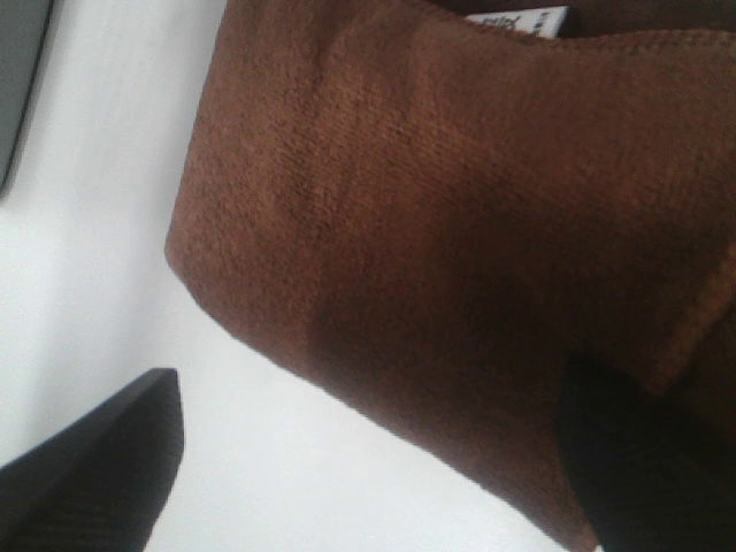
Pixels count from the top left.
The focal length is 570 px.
Up or down in image to aim the jaws at the towel seen at (437, 230) - Up.
